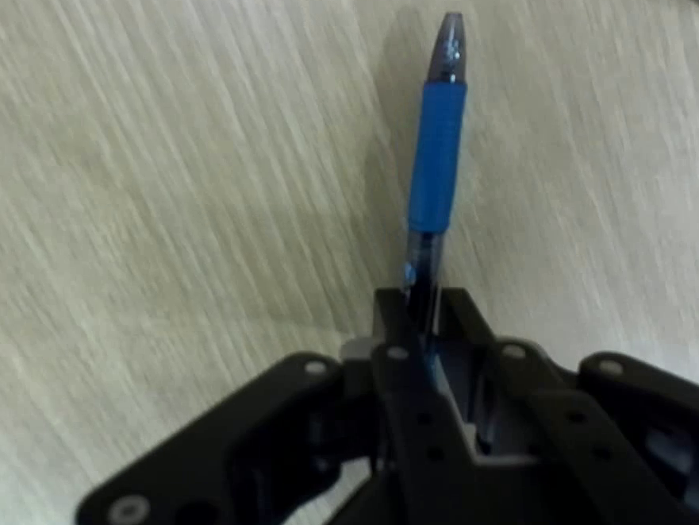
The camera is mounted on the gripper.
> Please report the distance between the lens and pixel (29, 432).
18.5 centimeters.
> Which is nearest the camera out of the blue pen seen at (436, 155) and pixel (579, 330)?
The blue pen seen at (436, 155).
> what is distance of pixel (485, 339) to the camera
13.9 centimeters.
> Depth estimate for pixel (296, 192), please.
16.1 centimeters.
